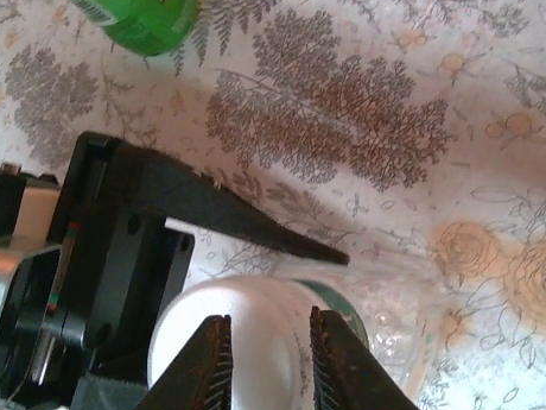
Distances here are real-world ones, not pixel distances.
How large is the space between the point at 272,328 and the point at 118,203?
8.5cm

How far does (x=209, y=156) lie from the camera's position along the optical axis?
303 millimetres

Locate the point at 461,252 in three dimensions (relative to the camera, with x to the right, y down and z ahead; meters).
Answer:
(0.094, 0.024, 0.234)

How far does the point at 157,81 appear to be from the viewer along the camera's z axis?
330 mm

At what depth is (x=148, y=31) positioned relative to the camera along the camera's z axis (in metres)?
0.298

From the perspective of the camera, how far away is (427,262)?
240mm

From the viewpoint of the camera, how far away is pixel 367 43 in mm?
268

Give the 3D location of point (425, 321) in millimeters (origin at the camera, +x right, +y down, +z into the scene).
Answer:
(77, 58, 237)

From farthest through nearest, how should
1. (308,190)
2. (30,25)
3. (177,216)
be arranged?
1. (30,25)
2. (308,190)
3. (177,216)

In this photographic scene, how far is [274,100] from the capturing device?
0.288 metres

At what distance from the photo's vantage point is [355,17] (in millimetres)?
272

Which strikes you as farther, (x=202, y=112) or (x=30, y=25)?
(x=30, y=25)

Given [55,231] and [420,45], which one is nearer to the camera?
[55,231]

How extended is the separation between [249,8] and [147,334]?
22.0 cm

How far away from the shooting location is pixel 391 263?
0.811ft

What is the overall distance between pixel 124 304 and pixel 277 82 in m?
0.174

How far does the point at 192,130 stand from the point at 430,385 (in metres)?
0.208

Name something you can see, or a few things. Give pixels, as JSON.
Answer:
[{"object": "short clear bottle", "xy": [402, 325]}, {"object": "white cap", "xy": [177, 349]}]
